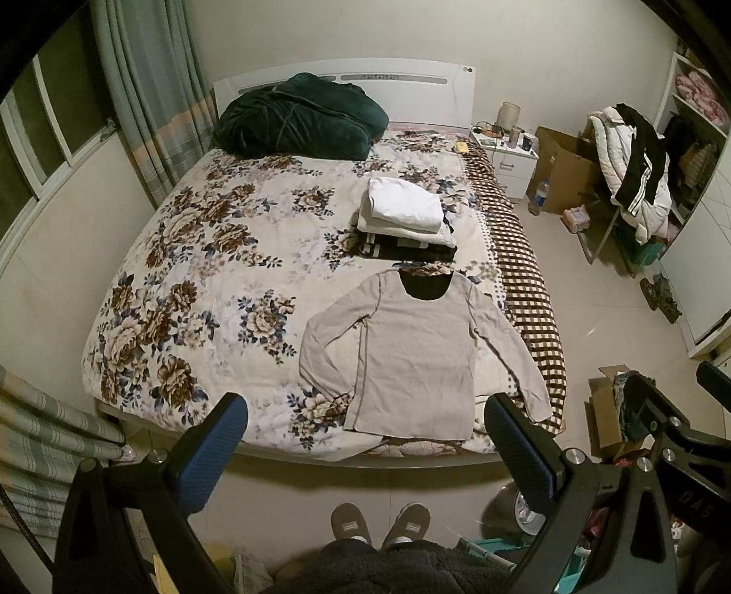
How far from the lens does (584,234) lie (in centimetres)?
174.8

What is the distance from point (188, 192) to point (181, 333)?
33.58 inches

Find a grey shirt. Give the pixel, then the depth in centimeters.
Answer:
(416, 353), 70.5 centimeters

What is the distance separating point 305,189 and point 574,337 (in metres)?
1.602

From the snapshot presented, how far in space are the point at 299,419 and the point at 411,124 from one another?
1.879 meters

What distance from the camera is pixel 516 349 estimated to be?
69.2cm

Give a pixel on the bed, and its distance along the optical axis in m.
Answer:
(248, 235), 0.974 m

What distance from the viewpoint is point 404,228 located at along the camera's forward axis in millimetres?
827

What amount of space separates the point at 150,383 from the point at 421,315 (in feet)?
2.696

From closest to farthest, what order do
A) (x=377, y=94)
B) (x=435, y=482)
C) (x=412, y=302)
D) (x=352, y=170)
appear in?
(x=412, y=302), (x=435, y=482), (x=352, y=170), (x=377, y=94)

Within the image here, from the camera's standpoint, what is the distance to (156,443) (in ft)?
3.239

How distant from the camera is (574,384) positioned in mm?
1164

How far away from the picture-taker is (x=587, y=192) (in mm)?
1618

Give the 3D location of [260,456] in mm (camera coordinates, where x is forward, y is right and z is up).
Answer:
(695, -301, -452)

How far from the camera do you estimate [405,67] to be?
1.421 m

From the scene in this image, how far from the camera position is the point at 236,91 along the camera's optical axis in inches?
58.25

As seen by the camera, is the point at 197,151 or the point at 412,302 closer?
the point at 412,302

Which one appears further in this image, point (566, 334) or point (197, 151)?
point (197, 151)

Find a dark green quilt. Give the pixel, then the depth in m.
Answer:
[295,118], 1.233 m

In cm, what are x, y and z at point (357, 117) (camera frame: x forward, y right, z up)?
(125.1, -4.1, 90.6)
